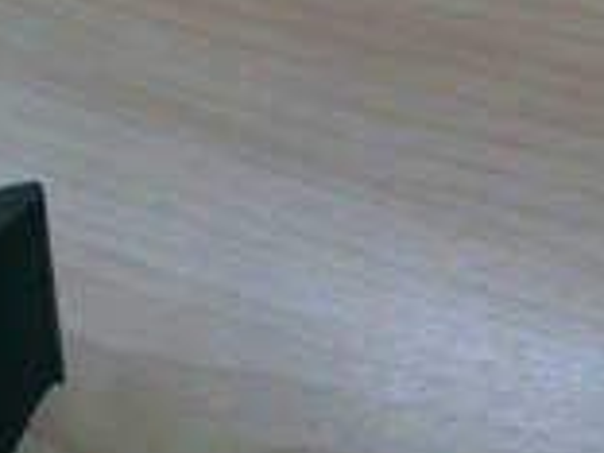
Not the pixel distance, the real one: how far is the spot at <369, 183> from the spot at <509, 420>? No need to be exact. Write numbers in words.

Four centimetres.

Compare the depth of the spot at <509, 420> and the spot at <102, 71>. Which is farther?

The spot at <102, 71>.

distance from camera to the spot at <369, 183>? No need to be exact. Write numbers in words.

Twelve centimetres.

